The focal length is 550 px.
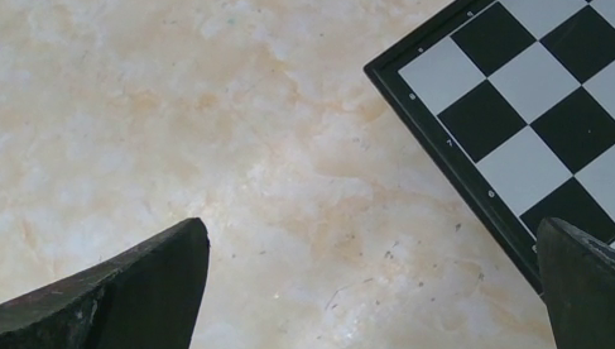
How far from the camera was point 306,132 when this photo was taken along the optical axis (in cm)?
34.1

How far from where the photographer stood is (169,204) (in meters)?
0.358

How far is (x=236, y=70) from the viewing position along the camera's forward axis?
37.0 cm

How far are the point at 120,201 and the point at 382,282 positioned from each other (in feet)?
0.588

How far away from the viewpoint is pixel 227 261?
0.335 m

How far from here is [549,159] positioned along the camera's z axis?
0.876ft

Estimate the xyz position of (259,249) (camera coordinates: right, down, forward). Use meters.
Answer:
(-0.027, 0.044, 0.330)

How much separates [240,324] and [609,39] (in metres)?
0.259

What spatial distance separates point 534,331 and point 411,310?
6.5 centimetres

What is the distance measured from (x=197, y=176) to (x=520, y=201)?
19.8cm

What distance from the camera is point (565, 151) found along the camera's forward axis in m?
0.265

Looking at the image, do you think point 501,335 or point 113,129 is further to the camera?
point 113,129

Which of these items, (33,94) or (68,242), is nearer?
(68,242)

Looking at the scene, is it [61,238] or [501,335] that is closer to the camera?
[501,335]

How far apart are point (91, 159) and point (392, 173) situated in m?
0.205

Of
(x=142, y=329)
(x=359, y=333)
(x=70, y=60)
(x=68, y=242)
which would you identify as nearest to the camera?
(x=142, y=329)

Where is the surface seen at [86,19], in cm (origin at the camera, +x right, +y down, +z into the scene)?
(-16.1, -11.5, 42.6)

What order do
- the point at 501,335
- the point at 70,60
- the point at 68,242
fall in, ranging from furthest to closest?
the point at 70,60
the point at 68,242
the point at 501,335

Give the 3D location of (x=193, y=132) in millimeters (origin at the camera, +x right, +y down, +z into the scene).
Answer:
(-72, -28, 367)

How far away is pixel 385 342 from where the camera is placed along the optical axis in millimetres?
291

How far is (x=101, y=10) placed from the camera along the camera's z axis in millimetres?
423

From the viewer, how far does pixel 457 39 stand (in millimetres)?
302

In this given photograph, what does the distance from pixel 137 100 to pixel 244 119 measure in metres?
0.083
